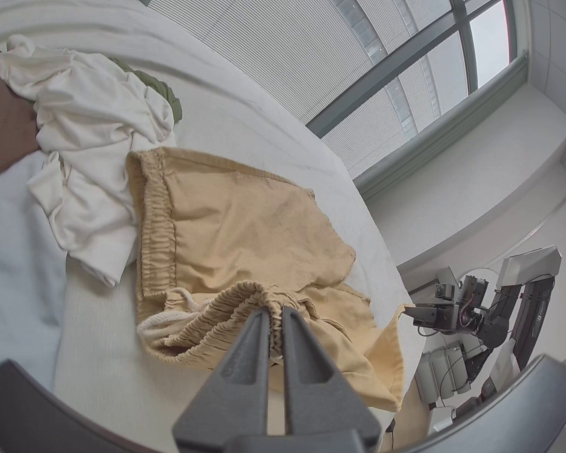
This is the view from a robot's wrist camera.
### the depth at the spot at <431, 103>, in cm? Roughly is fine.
Approx. 124 cm

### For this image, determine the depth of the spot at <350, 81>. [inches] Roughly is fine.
Approx. 44 in

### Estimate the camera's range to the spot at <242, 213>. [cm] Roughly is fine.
Approx. 27 cm

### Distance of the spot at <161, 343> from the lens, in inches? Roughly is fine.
Approx. 4 in

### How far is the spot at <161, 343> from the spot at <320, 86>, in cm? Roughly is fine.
Approx. 149 cm

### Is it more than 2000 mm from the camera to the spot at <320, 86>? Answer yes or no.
No

